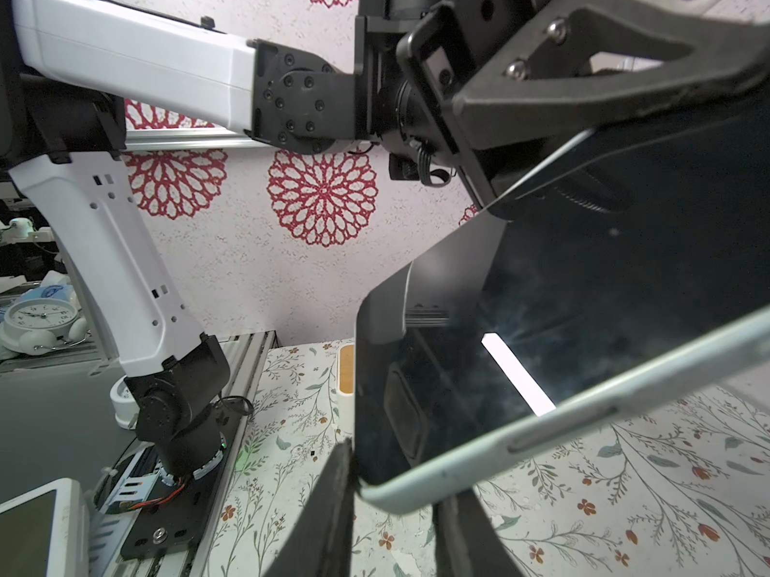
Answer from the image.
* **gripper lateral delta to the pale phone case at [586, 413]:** 0.03 m right.
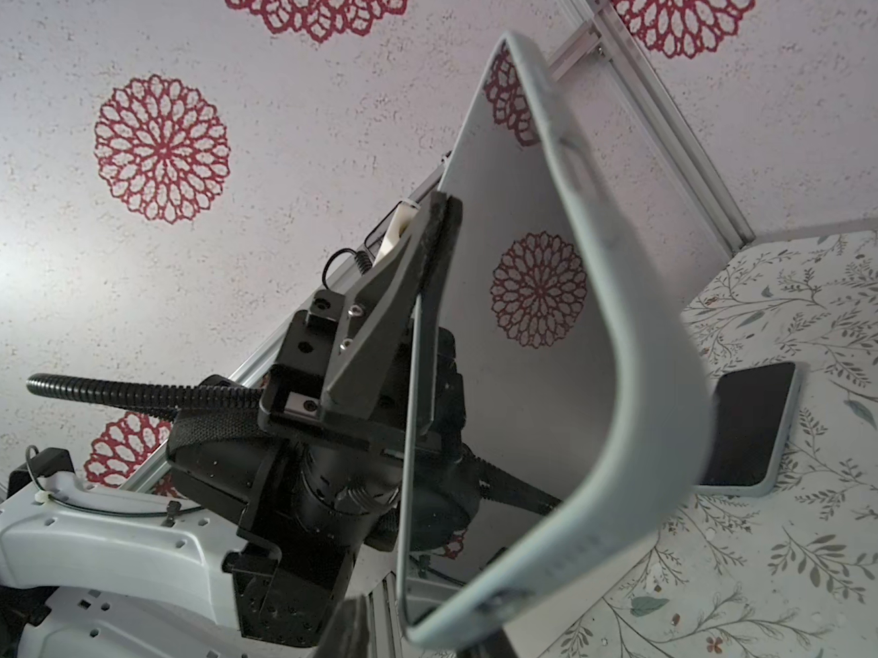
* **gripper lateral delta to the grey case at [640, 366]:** 0.02 m right.
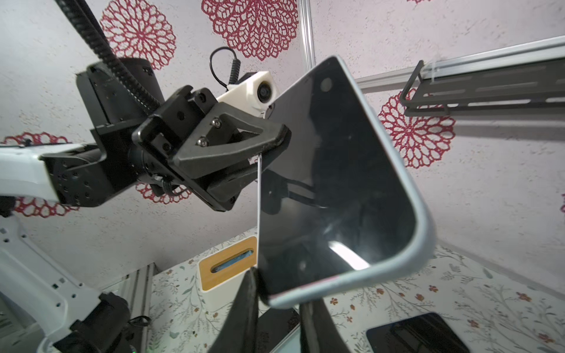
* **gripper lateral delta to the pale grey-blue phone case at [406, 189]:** 0.05 m right.
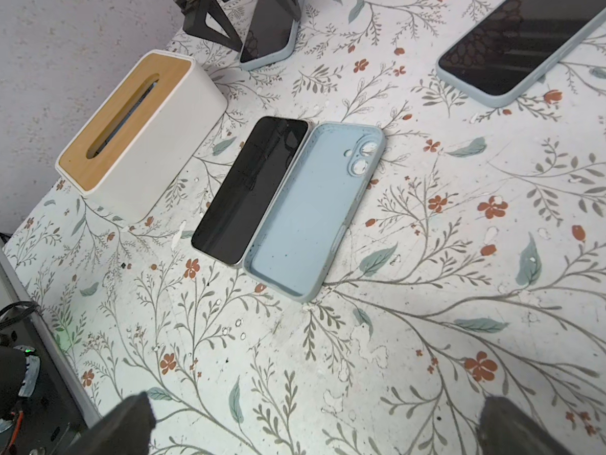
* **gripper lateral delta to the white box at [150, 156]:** 0.18 m left.
